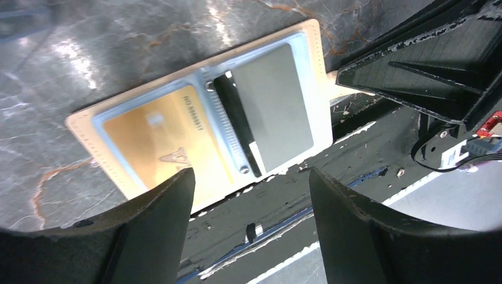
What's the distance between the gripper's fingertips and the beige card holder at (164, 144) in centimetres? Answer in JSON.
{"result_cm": 6.1}
